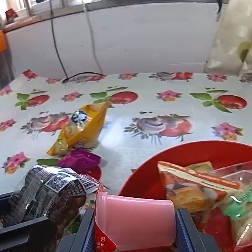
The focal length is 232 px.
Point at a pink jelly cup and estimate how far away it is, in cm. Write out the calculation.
Location: (136, 218)
Edge pixels: (129, 250), (139, 198)
Size in pixels = sqrt((139 - 129)**2 + (250 - 198)**2) = 53 px
Real size ~ 2.7 cm
Depth = focal length * real size / size in pixels = 232 * 2.7 / 53 = 11.8 cm
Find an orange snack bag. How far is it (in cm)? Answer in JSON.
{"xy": [188, 188], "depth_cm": 20.9}
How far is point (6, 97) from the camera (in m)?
0.586
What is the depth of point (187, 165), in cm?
29.4
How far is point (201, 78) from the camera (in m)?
0.568
